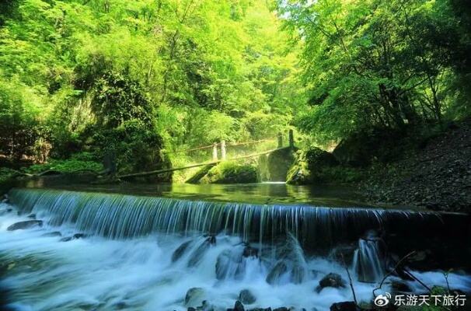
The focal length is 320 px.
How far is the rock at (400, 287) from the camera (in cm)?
491.4
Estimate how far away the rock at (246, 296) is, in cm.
509.6
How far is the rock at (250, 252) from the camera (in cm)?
618.0
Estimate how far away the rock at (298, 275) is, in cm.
565.2
